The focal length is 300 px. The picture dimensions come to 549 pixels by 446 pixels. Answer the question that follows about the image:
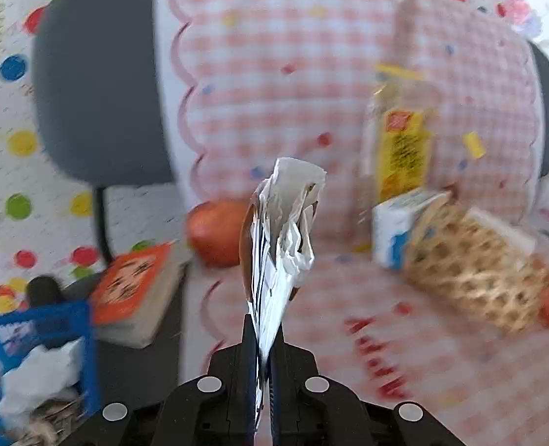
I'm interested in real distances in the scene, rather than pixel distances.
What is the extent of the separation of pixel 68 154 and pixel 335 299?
311 millimetres

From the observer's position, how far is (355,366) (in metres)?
0.205

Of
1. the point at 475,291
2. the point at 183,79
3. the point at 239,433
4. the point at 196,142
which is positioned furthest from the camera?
the point at 196,142

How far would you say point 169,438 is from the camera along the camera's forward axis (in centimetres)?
4.8

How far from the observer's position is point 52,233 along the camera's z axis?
402 mm

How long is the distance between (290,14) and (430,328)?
324 millimetres

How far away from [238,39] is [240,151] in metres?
0.118

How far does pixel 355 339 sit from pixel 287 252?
171 mm

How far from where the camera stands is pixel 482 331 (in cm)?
22.1

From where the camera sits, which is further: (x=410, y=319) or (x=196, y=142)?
(x=196, y=142)

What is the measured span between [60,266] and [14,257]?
0.323 feet

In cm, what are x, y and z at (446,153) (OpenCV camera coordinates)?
(22.9, -9.6, 35.3)

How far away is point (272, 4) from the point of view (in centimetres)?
25.2

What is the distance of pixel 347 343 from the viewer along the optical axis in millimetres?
226

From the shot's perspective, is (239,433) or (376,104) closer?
(239,433)

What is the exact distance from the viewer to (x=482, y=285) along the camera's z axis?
20.5 centimetres

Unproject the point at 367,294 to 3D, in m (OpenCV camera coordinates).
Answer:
(0.088, 0.066, 0.270)

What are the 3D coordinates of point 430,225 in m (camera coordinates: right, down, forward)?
(0.135, 0.000, 0.239)

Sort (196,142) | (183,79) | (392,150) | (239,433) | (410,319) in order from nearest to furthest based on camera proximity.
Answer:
(239,433) → (410,319) → (183,79) → (196,142) → (392,150)

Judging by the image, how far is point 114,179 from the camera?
0.971 ft

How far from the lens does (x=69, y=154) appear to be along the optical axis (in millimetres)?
265

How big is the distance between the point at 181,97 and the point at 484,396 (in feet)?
1.218

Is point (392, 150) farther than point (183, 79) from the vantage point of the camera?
Yes
